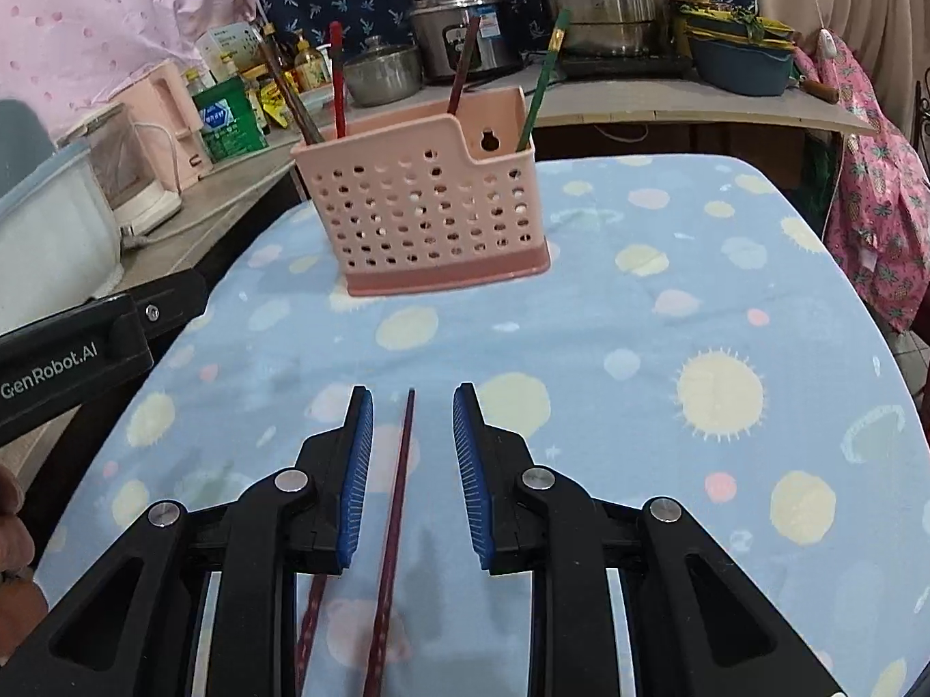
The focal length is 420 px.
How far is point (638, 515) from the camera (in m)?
0.066
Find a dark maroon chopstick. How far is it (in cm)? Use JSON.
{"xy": [376, 657], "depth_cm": 14.9}
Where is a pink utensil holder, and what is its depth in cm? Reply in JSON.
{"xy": [426, 198], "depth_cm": 31.4}
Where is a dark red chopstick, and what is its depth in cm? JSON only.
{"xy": [334, 41], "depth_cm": 27.7}
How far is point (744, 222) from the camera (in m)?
0.310
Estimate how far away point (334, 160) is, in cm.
30.6
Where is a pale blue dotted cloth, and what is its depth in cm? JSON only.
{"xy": [695, 353], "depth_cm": 23.1}
